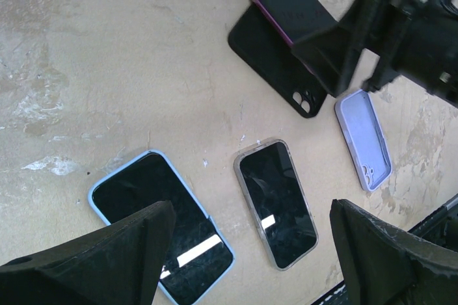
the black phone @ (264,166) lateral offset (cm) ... 0.4 right
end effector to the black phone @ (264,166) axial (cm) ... 13.3
